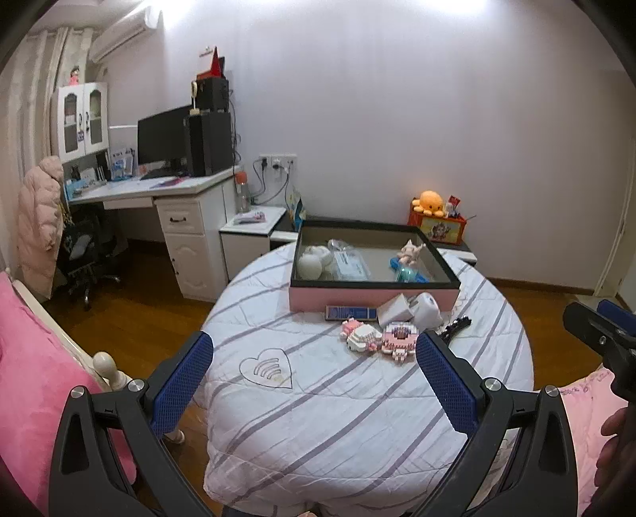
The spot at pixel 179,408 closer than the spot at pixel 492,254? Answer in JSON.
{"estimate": true}
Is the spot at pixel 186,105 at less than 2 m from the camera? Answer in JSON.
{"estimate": true}
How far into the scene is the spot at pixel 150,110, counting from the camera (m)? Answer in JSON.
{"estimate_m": 1.33}
